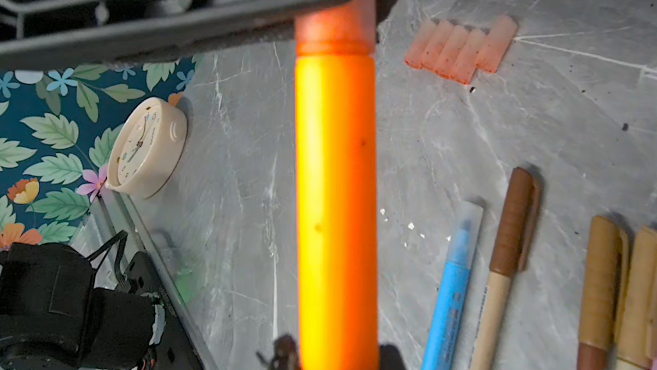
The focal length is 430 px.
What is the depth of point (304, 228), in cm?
7.4
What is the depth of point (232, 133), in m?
0.460
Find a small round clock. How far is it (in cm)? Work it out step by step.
Position in the image: (149, 147)
Opposite edges: (125, 194), (170, 104)
Span in pixels = √((170 − 125)² + (194 − 104)²) = 101 px
True span ≈ 11.6 cm
Distance from the camera = focal length × true span ÷ span in pixels = 430 × 11.6 ÷ 101 = 49.4 cm
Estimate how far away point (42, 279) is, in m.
0.333
